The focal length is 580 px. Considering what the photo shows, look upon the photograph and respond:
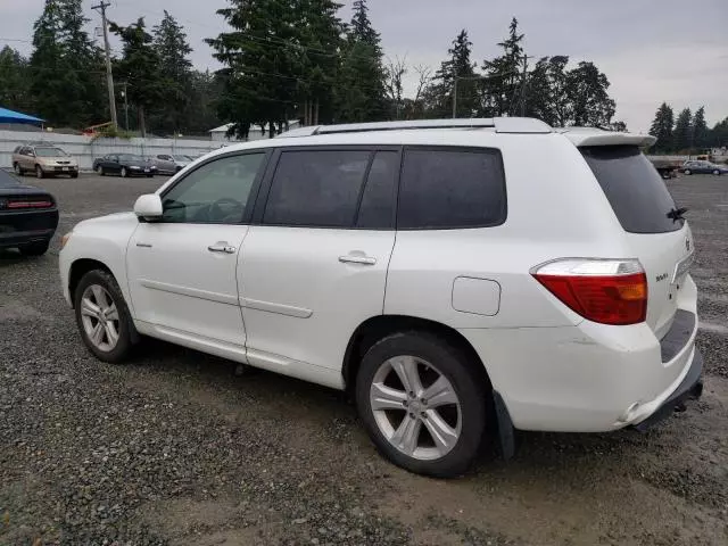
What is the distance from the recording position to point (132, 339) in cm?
433

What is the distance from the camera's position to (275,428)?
3488mm

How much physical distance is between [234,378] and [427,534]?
2130 millimetres

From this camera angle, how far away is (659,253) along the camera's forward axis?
8.87 ft

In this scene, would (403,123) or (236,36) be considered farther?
(236,36)

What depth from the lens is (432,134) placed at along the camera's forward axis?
9.86ft

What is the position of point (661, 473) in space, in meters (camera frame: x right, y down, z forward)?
(1.53, 1.03, 2.98)

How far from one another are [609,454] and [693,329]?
81 centimetres

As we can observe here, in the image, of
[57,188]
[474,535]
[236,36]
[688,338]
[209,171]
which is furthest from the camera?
[236,36]

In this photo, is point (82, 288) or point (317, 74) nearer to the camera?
point (82, 288)

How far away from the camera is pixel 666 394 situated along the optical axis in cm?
266

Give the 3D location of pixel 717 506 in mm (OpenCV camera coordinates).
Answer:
(1640, 1086, 2695)

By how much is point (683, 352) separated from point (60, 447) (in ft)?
11.0

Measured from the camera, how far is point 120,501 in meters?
2.77

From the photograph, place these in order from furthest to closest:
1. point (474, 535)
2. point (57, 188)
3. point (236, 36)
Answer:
point (236, 36), point (57, 188), point (474, 535)

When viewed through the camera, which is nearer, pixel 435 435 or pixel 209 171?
pixel 435 435

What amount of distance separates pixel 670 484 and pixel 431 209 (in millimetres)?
1812

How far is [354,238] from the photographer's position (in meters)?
3.05

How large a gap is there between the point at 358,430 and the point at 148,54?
6520 centimetres

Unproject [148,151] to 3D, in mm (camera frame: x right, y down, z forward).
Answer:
(-16516, -9282, 44469)

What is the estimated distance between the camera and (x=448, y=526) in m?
2.59

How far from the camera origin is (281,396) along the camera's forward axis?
3.93 meters

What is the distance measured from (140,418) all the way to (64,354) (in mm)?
1548
